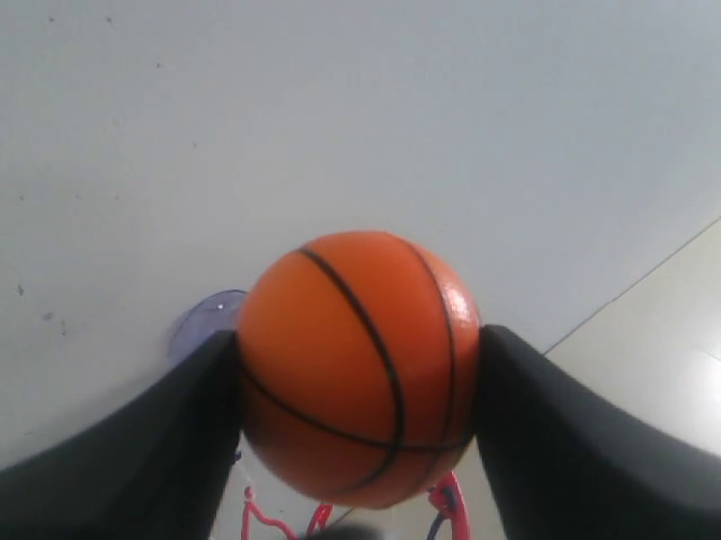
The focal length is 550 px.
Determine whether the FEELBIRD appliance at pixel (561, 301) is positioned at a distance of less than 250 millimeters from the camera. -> no FEELBIRD appliance in this image
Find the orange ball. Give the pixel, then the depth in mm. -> (357, 366), 104 millimeters
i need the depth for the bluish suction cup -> 207 millimeters
